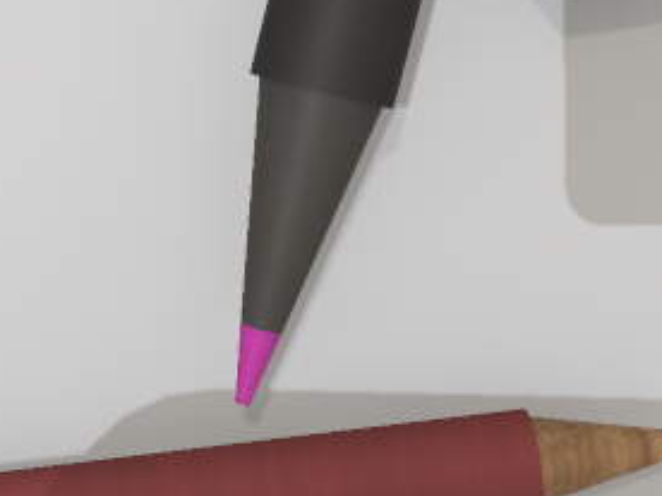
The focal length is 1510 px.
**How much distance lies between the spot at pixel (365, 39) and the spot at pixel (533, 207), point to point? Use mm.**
approximately 37 mm

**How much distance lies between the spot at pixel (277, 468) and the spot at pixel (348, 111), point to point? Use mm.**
approximately 46 mm

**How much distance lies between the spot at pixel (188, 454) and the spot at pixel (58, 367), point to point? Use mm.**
approximately 21 mm

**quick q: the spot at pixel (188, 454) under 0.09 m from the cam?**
no

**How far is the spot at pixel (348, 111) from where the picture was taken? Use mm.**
approximately 179 mm

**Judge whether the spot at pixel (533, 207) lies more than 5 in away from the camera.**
yes

